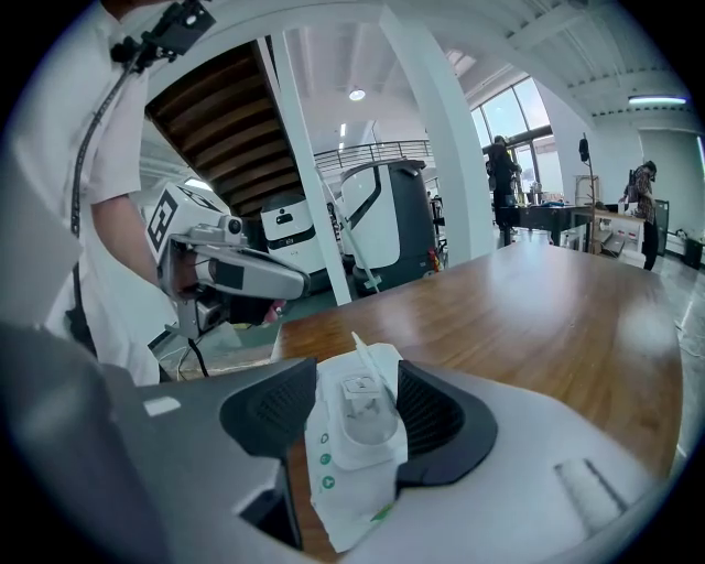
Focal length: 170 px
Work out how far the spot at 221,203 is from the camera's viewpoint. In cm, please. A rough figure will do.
196 centimetres
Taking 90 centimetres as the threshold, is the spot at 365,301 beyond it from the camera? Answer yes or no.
no
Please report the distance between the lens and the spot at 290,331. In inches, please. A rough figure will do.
15 inches
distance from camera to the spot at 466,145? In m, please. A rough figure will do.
0.65 metres
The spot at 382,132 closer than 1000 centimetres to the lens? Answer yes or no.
yes
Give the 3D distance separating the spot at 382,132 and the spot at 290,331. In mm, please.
7878 millimetres
